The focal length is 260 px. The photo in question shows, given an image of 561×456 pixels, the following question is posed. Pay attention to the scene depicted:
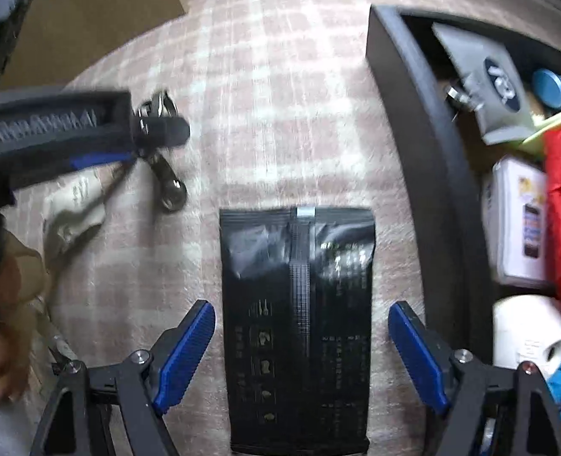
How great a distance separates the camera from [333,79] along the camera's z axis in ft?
0.579

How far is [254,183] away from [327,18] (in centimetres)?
18.5

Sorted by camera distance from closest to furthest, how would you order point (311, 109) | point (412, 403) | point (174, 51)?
point (412, 403), point (311, 109), point (174, 51)

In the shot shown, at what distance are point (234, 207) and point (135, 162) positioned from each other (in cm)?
10.8

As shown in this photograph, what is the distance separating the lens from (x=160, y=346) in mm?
81

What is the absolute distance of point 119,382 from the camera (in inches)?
2.29

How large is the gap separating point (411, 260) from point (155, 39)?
35.6 centimetres

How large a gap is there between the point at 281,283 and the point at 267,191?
0.061 meters

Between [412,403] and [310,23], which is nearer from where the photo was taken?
[412,403]

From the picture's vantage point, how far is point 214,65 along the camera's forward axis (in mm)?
200

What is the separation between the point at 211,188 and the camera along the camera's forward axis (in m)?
0.178

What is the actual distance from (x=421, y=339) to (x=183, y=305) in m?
0.149

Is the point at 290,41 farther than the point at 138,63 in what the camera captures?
No

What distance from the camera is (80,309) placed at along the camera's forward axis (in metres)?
0.187

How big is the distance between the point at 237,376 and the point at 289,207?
11.1 centimetres

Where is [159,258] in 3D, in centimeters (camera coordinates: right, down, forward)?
(-8.9, 2.2, 17.7)

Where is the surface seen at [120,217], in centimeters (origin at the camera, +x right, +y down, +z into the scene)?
(-13.5, -0.9, 19.0)

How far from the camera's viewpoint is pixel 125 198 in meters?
0.193

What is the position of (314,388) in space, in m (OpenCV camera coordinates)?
(0.018, 0.094, 0.131)

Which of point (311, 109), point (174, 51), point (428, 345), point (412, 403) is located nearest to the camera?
point (428, 345)

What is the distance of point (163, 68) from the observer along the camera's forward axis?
214 millimetres

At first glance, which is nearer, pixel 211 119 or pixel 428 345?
pixel 428 345

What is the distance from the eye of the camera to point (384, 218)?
0.504ft
